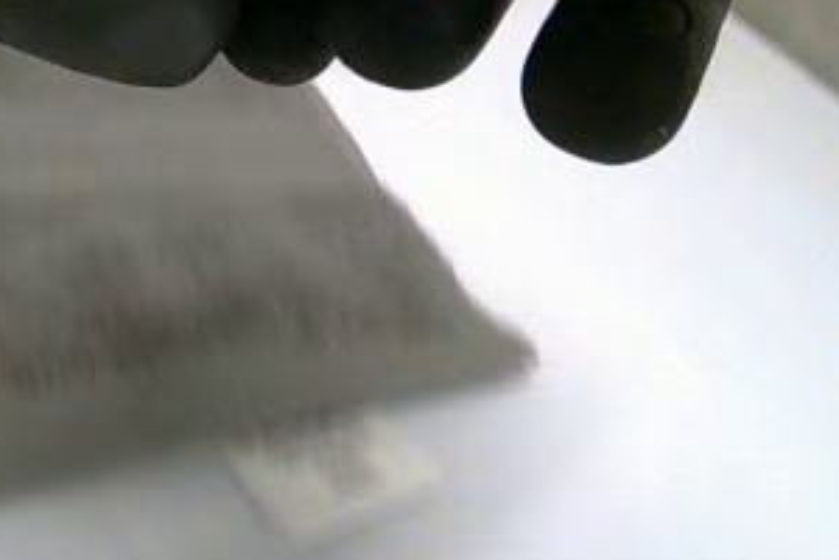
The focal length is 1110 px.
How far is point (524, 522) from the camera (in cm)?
23.9
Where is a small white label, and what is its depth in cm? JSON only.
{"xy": [339, 471], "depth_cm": 22.8}
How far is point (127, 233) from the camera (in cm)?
25.3
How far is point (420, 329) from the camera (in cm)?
27.3
